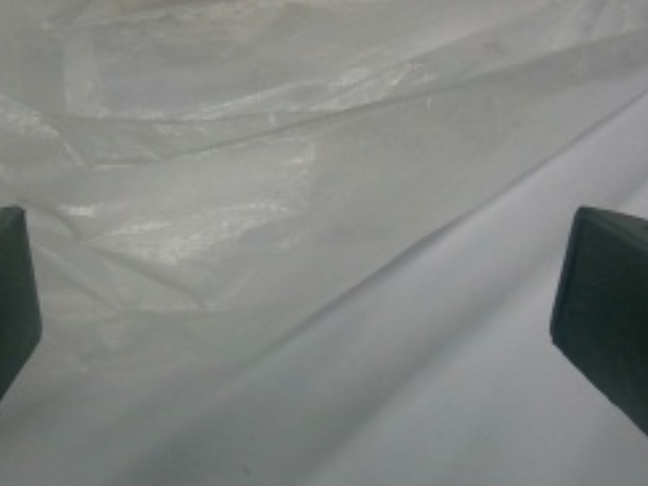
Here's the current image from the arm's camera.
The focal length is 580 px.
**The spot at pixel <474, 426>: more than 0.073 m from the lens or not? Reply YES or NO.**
YES

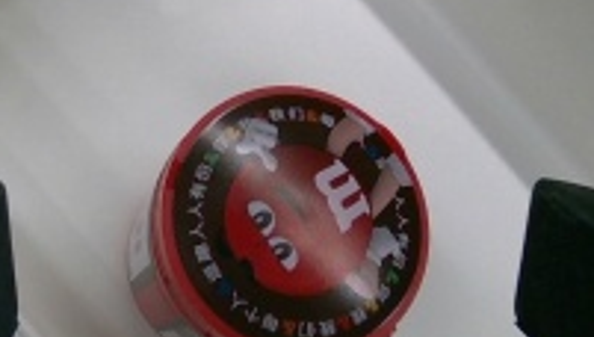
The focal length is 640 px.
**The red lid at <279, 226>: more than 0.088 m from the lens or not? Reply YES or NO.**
YES

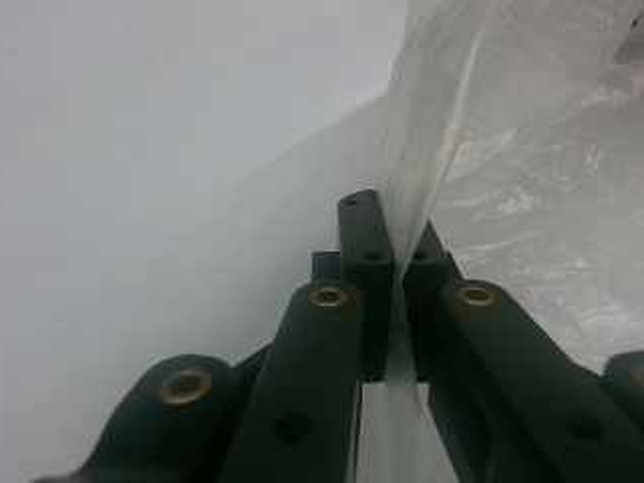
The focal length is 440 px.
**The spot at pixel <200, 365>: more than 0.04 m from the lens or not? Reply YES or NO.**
YES

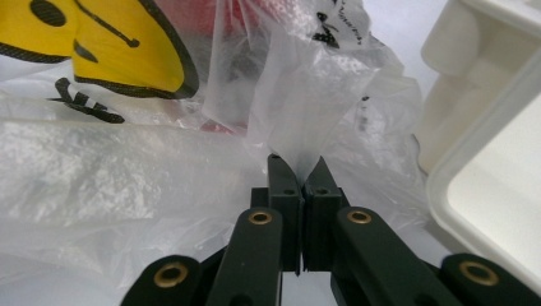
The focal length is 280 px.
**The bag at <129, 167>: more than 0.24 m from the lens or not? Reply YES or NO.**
NO

